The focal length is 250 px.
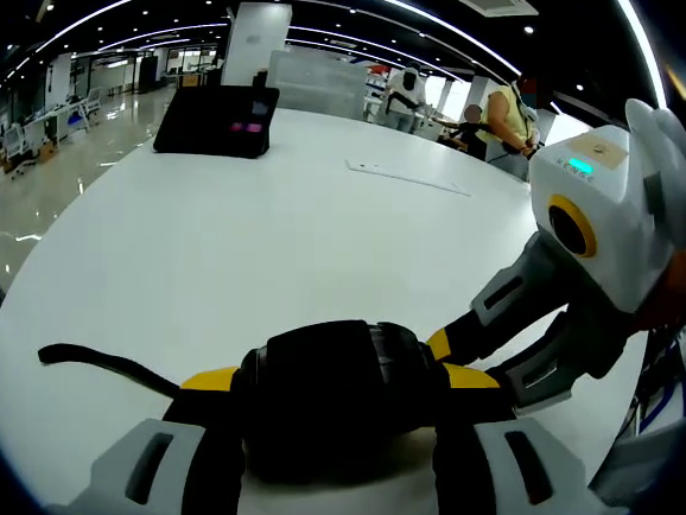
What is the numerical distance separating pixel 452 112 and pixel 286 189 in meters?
6.98

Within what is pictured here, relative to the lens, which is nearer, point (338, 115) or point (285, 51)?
point (285, 51)

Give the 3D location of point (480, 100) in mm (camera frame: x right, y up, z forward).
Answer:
(3586, 4128, 4921)

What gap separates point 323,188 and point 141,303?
11.36 inches

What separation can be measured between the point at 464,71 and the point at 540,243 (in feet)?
25.06

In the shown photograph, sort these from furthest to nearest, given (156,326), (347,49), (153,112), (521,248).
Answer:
(347,49)
(153,112)
(521,248)
(156,326)

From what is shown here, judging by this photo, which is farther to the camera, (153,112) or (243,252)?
(153,112)

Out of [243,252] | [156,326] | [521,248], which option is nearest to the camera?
[156,326]

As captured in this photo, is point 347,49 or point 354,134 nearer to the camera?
point 354,134

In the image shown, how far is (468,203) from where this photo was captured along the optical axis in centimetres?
49.7

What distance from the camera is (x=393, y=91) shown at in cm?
236.3

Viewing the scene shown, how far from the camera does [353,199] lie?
0.36m

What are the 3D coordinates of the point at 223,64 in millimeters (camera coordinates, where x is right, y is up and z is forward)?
(-2423, 3860, 3510)

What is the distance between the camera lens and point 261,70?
145.69 inches

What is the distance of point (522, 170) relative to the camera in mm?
1257

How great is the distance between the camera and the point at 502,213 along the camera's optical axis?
0.54 m

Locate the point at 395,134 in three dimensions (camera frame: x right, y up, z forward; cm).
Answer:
(21.5, 50.4, 93.0)

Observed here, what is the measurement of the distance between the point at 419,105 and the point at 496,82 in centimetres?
458.0

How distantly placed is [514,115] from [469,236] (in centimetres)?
134.6

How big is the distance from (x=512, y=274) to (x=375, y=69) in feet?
23.01

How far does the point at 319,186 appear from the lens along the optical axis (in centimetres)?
36.8

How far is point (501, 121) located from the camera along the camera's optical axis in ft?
3.64

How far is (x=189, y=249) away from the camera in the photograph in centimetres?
20.8
